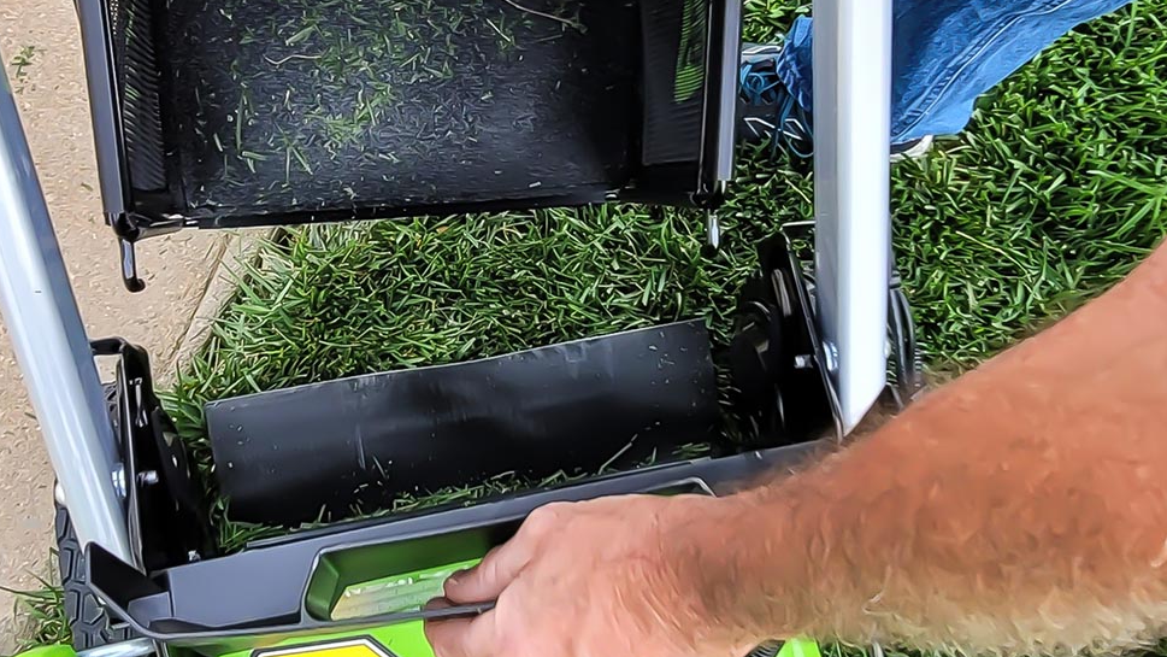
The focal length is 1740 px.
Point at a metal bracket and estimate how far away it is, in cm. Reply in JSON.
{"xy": [155, 470], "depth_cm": 97.6}
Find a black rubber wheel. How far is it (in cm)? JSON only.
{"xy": [94, 628], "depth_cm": 93.1}
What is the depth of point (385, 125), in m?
1.021
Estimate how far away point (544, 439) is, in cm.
107.2
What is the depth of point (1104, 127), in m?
1.288
